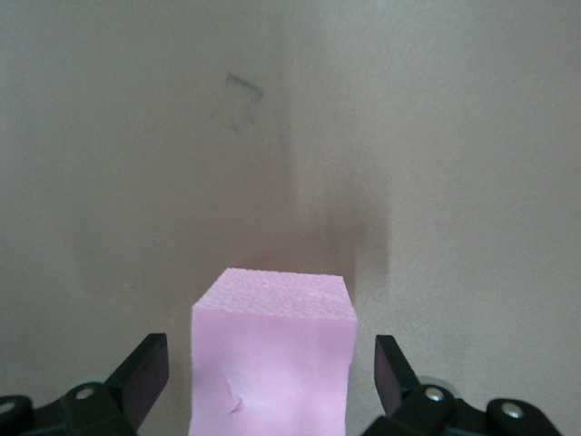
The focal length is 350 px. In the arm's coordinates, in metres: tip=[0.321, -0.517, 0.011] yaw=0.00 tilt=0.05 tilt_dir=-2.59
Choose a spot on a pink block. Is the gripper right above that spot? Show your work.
Pink block: at (273, 333)
Spot straight below the gripper: (271, 354)
Error right in the picture ≈ 0.006 m
Error up in the picture ≈ 0.027 m
Picture right, in the arm's axes = (cos(yaw), sin(yaw)) = (cos(0.00), sin(0.00)) = (1.000, 0.000)
Picture up, in the arm's axes = (-sin(yaw), cos(yaw)) = (0.000, 1.000)
Move = error right · picture right + error up · picture up = 0.006 · (1.000, 0.000) + 0.027 · (0.000, 1.000) = (0.006, 0.027) m
Target = tip + move = (0.321, -0.517) + (0.006, 0.027) = (0.327, -0.490) m
Length of the move = √(0.006² + 0.027²) = 0.028 m
Lined up (within 0.02 m)? 0.028 ≥ 0.02, so no
